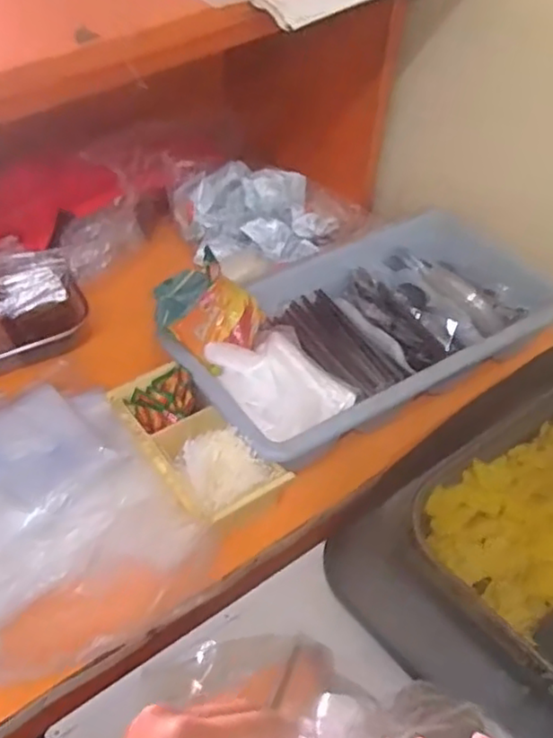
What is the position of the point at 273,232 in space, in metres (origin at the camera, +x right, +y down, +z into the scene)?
(-0.008, -0.212, 1.059)

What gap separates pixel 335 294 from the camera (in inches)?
37.80

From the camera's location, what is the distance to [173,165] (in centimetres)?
104.4

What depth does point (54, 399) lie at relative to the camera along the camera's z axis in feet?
2.62

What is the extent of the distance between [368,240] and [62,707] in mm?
755

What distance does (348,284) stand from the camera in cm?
97.1

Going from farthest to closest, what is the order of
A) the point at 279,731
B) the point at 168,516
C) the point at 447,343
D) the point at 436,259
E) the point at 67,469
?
the point at 436,259 > the point at 447,343 > the point at 67,469 > the point at 168,516 > the point at 279,731

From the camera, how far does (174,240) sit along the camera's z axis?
1100 millimetres

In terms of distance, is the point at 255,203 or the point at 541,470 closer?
the point at 541,470

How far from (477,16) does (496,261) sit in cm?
31.5

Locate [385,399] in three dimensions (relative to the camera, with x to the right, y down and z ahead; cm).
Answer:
(12.3, 3.8, 74.9)

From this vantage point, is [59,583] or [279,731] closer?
[279,731]

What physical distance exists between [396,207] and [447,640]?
692 mm

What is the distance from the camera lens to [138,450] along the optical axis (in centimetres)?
73.2

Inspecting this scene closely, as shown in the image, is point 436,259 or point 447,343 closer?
point 447,343

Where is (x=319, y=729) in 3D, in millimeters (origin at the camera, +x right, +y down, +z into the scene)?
(21, 172, 292)

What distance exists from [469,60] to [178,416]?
2.081ft

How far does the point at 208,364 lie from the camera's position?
31.79 inches

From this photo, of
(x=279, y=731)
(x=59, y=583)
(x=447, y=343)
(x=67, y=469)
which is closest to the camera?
(x=279, y=731)

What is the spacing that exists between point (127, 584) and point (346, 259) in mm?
595

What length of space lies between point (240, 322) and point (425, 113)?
0.45 metres

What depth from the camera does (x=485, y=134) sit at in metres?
0.97

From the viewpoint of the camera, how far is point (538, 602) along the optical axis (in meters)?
0.62
